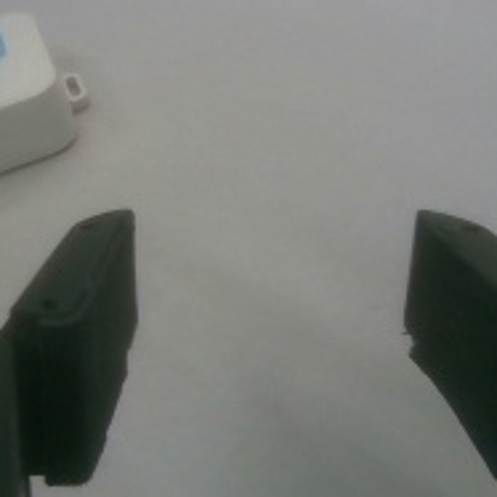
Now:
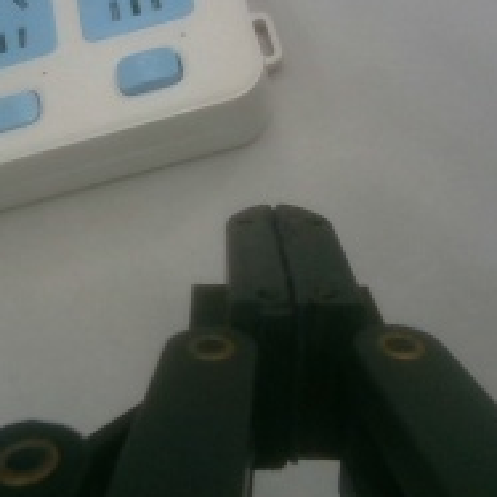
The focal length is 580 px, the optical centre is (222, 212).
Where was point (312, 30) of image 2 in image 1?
[113, 81]
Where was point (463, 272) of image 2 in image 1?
[232, 203]
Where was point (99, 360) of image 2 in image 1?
out of view
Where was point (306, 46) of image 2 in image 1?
[109, 91]
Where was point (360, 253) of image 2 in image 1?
[150, 206]
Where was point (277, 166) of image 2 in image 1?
[84, 163]
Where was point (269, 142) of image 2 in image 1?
[78, 150]
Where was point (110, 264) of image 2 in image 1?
out of view
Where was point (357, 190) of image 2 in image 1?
[147, 167]
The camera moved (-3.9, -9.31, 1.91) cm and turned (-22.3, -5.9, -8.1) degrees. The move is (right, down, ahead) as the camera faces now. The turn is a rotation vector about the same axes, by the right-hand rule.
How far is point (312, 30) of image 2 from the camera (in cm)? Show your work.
Match in image 1: (113, 81)
Lens distortion: small
Corrected for the turn = (113, 81) rotated by (22.3, 5.9, 8.1) degrees = (200, -203)
Shift in y = -203 − 30 = -233 px
Pixels from centre = -203 − 212 = -415 px
Depth = (focal length × move down − pixels from centre × move ahead) / shift = (580 × (-9.31) − (-415) × 1.91) / (-233) = (-5399.8 − (-792.65)) / (-233) = -4607.15 / (-233) = 19.8 cm
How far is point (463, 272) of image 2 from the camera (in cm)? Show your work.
Match in image 1: (232, 203)
Lens distortion: small
Corrected for the turn = (232, 203) rotated by (22.3, 5.9, 8.1) degrees = (315, -31)
Shift in y = -31 − 272 = -303 px
Pixels from centre = -31 − 212 = -243 px
Depth = (focal length × move down − pixels from centre × move ahead) / shift = (580 × (-9.31) − (-243) × 1.91) / (-303) = (-5399.8 − (-464.13)) / (-303) = -4935.67 / (-303) = 16.3 cm
